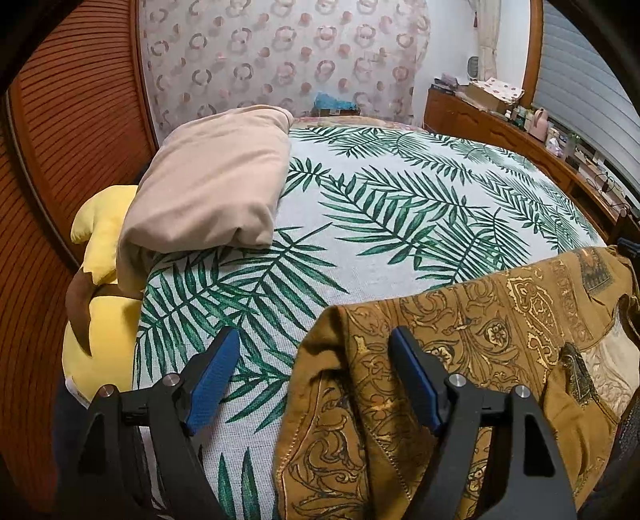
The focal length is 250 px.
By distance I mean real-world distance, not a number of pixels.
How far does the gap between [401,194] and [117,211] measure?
0.36 meters

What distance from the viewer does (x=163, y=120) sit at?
146.7 centimetres

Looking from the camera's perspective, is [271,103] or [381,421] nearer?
[381,421]

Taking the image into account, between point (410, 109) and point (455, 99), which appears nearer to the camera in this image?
point (455, 99)

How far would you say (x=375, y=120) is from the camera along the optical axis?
1190 millimetres

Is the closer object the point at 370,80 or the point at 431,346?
the point at 431,346

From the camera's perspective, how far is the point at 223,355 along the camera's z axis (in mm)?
93

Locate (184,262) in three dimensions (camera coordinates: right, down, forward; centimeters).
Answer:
(-8.4, -0.4, 14.7)

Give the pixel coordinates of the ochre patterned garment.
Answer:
[479, 340]

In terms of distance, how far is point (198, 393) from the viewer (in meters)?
0.07

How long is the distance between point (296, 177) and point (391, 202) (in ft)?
0.28

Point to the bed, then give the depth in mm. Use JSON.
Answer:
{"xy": [380, 223], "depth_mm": 174}

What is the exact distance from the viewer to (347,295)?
133 millimetres

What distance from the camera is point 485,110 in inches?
43.77

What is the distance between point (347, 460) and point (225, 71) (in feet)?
6.77

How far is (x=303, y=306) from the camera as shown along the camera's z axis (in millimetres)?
130

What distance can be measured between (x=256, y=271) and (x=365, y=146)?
0.699 ft

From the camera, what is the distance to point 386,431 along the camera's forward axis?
0.08 metres

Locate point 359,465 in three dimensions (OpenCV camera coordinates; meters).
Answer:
(0.018, 0.077, 0.074)
